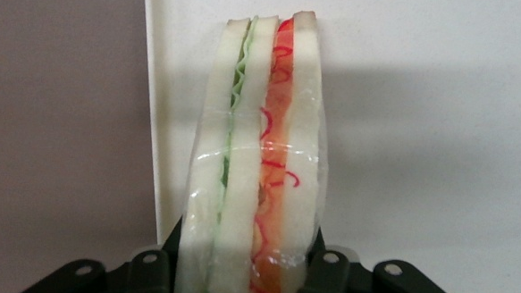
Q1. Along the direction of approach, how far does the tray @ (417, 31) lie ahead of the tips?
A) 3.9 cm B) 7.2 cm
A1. A

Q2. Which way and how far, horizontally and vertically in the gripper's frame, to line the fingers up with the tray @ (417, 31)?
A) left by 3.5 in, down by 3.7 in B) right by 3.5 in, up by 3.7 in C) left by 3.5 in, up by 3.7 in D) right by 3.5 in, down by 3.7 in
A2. B

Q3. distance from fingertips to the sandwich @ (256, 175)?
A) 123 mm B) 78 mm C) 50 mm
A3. C

